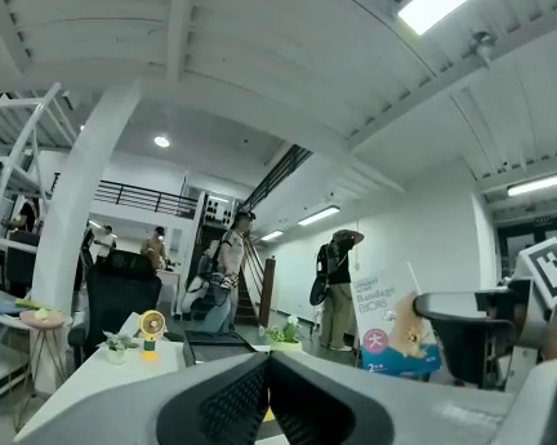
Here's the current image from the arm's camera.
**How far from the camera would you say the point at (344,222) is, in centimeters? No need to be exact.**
383 centimeters

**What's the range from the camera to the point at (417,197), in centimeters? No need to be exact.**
261 centimeters

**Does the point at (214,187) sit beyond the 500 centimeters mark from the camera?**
yes

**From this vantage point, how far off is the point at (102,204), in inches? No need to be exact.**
212 inches

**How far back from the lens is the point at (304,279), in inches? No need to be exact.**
178 inches

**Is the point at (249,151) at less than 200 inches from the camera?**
no

